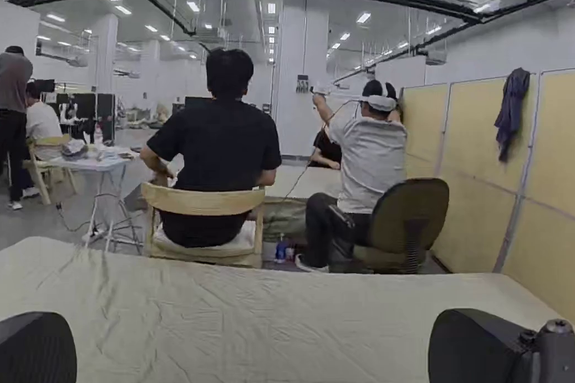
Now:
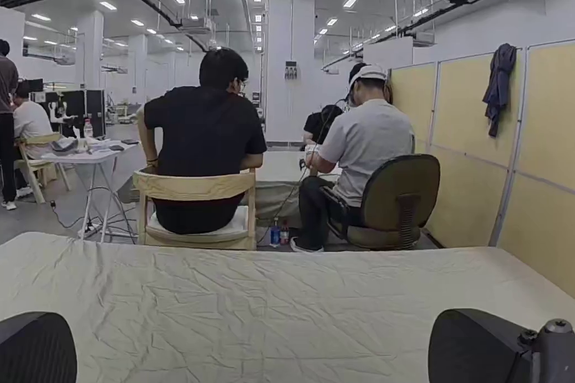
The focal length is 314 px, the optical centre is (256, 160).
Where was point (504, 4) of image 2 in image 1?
[516, 25]
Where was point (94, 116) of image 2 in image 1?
[104, 120]
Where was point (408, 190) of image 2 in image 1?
[416, 213]
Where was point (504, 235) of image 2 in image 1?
[510, 262]
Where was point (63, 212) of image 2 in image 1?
[69, 214]
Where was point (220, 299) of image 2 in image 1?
[226, 317]
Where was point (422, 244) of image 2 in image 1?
[428, 268]
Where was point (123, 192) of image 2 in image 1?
[130, 199]
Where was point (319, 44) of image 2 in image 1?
[331, 59]
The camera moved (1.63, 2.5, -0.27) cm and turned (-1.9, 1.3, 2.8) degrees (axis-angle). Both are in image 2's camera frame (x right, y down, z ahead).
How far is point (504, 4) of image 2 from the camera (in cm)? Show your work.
Same point in image 1: (516, 25)
Lens distortion: too large to triangulate
Estimated depth ≈ 518.8 cm
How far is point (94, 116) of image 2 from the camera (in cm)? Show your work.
Same point in image 1: (104, 120)
Lens distortion: too large to triangulate
Estimated depth ≈ 642.2 cm
